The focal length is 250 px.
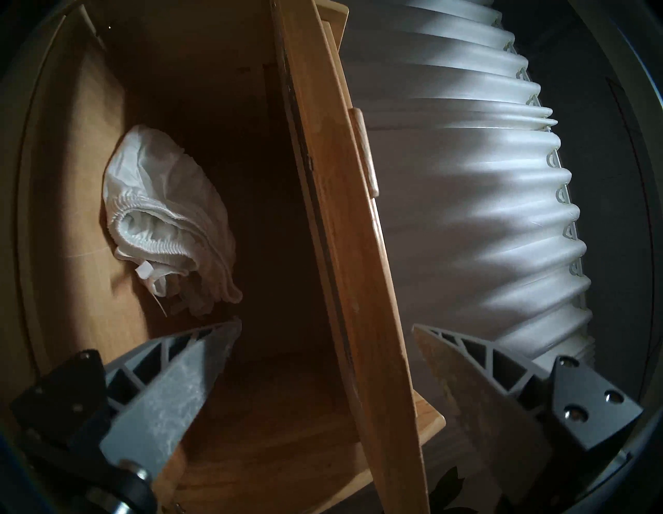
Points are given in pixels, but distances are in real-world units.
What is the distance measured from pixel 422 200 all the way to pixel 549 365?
1.293 metres

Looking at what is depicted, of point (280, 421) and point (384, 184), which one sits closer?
point (280, 421)

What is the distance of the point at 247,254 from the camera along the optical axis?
0.454 meters

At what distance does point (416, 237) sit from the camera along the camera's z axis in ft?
3.773

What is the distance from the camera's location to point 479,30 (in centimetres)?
130.5

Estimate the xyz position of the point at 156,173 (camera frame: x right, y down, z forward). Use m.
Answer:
(-0.147, -0.069, 0.199)

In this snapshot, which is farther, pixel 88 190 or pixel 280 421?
pixel 280 421

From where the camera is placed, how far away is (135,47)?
17.1 centimetres

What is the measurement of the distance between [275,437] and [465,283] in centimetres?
122.2

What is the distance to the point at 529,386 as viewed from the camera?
60 millimetres

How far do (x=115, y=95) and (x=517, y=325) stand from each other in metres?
1.704

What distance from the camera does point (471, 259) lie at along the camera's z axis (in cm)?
122.7

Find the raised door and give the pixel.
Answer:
[344,230]

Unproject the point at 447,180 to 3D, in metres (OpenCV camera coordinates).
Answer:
(0.589, -0.362, 1.191)

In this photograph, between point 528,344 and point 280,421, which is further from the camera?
point 528,344

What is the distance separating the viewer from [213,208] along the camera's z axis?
0.256 meters

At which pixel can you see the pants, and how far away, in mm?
[169,215], 187 mm

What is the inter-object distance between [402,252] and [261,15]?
3.426ft

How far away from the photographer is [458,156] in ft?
3.963
